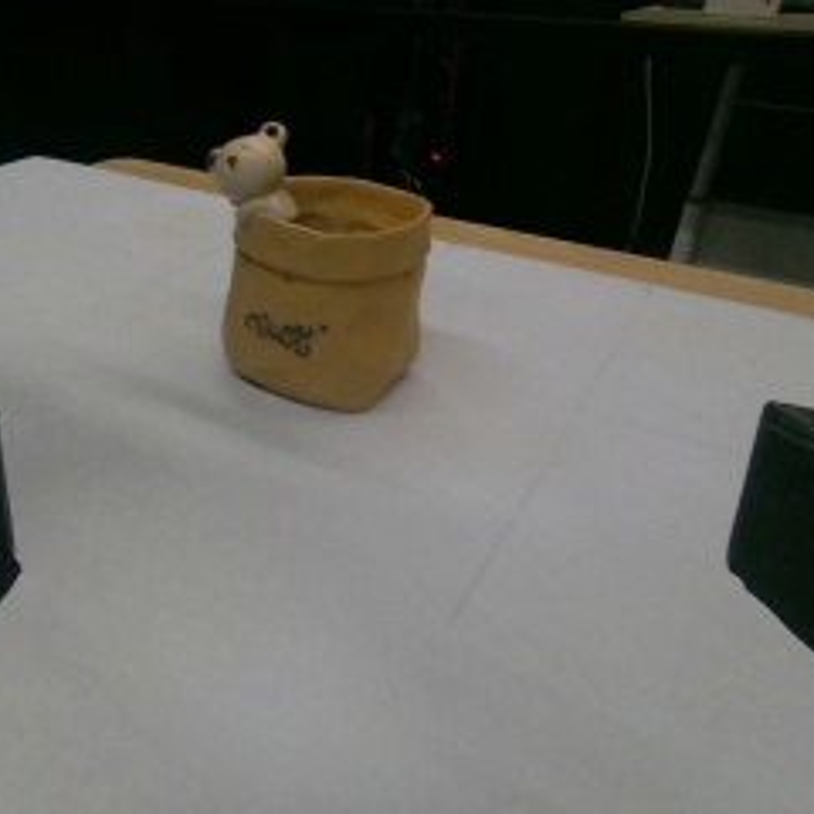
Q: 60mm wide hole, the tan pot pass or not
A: No
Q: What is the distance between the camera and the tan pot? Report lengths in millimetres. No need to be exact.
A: 281
